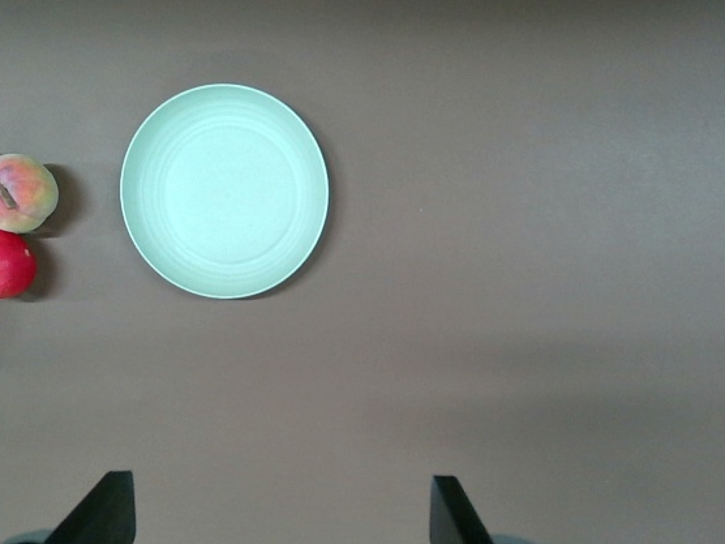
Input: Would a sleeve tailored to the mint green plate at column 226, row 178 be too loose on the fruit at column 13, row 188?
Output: yes
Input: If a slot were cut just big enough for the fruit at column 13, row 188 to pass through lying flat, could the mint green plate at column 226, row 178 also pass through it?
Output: no
